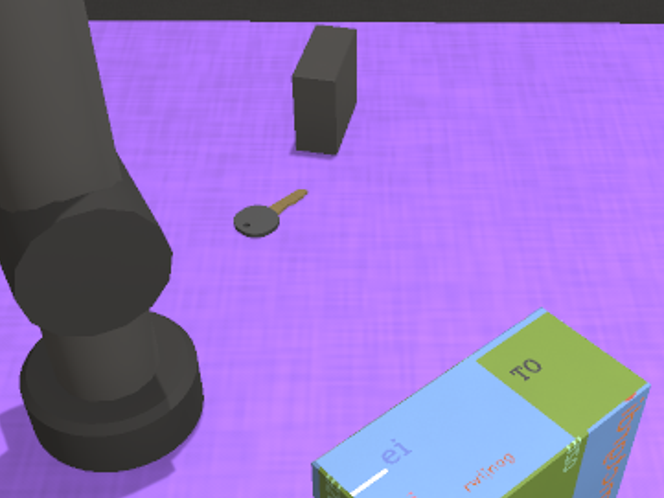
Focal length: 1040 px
Input: How much depth separates the point at (199,429) from the point at (536,247), in centimeters? Leave out the unit.
Output: 9.8
Input: Compute the norm of the vector from the point at (541,320) to the point at (403,407). Give it in centimeters. Leave out the unit.
Output: 5.3
Input: Work out how far the point at (352,304) is from the camera's viewpoint. Give it in centimeters. Leave out the unit.
Output: 57.4
Input: Is the point at (56,37) less than 20 centimetres away from where the picture was taken? Answer yes or no.
Output: no
Input: Is the point at (547,473) nearer than 60 centimetres to the camera or not? Answer yes or no.
Output: yes
Input: Give the depth of the point at (541,320) relative to the camera. Give it in centimeters. Leave out the unit.
Output: 30.0
Input: Would you say the point at (403,407) sits under 20 centimetres away from the camera? Answer yes or no.
Output: no
